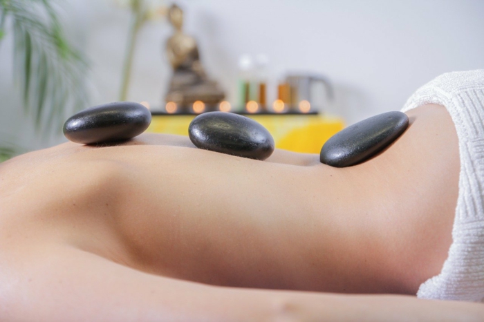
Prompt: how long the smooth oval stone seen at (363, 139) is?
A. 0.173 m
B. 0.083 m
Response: B

